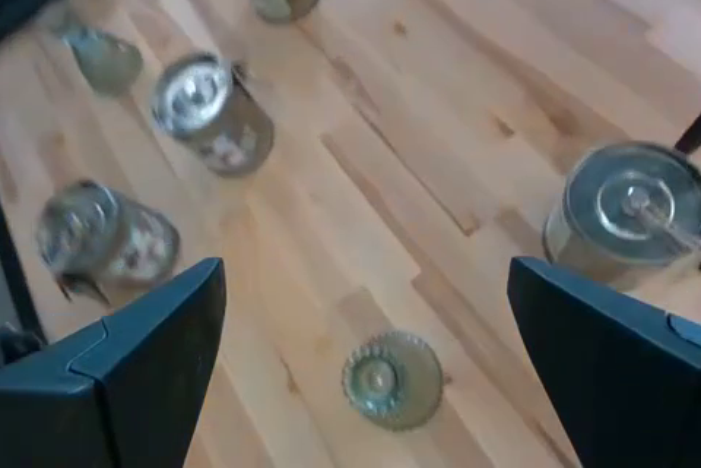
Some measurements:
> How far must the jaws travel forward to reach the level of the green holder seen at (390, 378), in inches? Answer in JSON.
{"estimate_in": 5.0}
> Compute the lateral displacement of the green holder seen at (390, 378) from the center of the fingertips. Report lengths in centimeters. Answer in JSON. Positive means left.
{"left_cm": -2.2}
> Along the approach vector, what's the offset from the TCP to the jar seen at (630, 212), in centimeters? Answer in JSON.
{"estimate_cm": 15.4}
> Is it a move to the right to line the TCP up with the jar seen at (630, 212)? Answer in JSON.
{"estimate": true}
